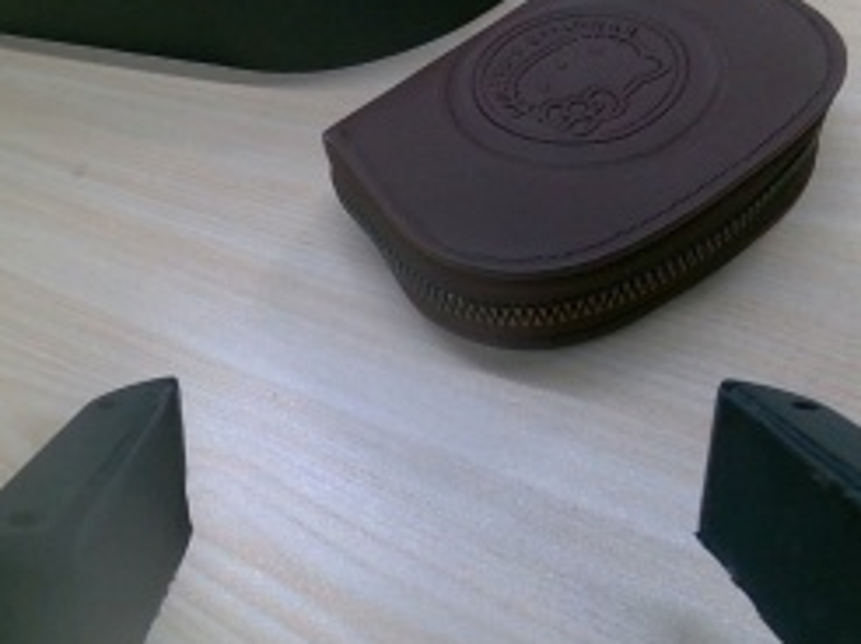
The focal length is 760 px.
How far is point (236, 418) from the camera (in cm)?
18.0
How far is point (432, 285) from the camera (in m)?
0.16
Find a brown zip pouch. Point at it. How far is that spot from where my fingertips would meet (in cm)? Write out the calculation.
Where the fingertips would meet: pixel (436, 421), depth: about 11.2 cm
Brown zip pouch: pixel (561, 176), depth: about 15.7 cm
Forward = object depth - fingertip depth = 15.7 - 11.2 = 4.5 cm
Right of the fingertips: about 2.9 cm
Down from the fingertips: about -4.8 cm
Total distance = sqrt(forward^2 + right^2 + down^2) = sqrt(4.5^2 + 2.9^2 + (-4.8)^2) = 7.2 cm
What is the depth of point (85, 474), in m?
0.08
